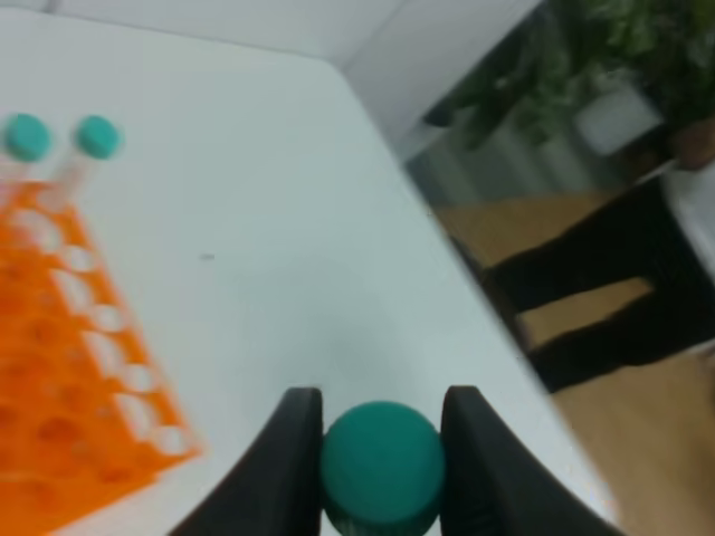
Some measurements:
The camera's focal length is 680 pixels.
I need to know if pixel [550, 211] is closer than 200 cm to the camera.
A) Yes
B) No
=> B) No
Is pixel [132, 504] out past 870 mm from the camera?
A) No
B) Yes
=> A) No
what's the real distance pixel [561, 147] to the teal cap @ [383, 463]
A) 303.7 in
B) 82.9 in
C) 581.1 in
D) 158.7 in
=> D) 158.7 in
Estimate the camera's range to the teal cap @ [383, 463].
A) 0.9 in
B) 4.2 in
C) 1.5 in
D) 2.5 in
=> B) 4.2 in
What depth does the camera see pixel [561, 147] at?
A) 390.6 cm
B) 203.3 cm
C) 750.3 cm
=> A) 390.6 cm
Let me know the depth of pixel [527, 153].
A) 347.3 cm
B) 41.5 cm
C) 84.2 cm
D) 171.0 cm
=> A) 347.3 cm
